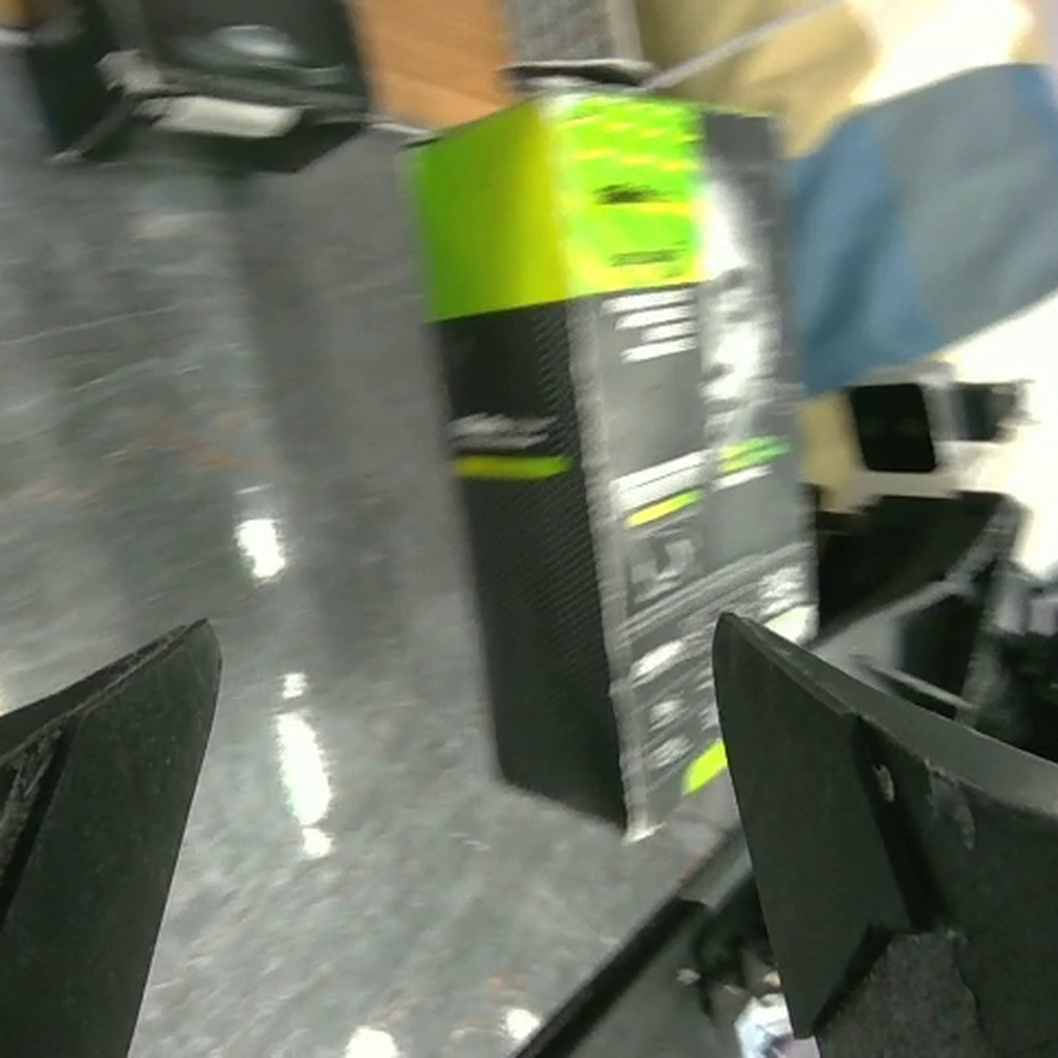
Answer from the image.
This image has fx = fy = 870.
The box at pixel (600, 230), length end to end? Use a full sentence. From one end to the other, the box at pixel (600, 230) is roughly 17.8 cm.
